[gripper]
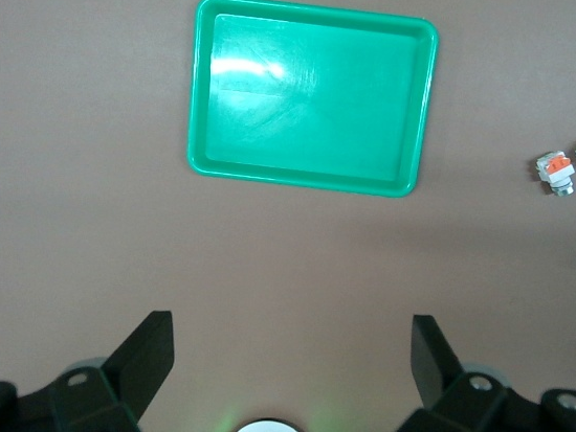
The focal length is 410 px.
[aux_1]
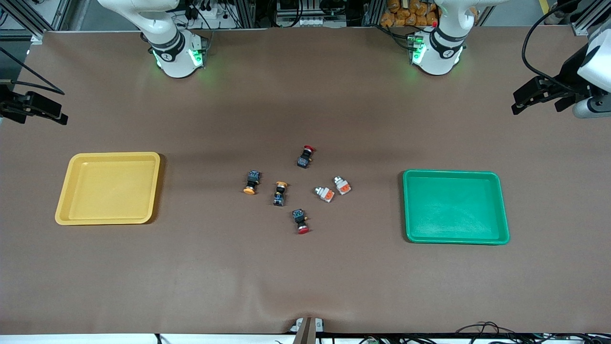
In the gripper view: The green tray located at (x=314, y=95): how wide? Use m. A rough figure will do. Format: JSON {"value_m": 0.34}
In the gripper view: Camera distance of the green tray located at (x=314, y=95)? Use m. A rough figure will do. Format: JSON {"value_m": 0.60}
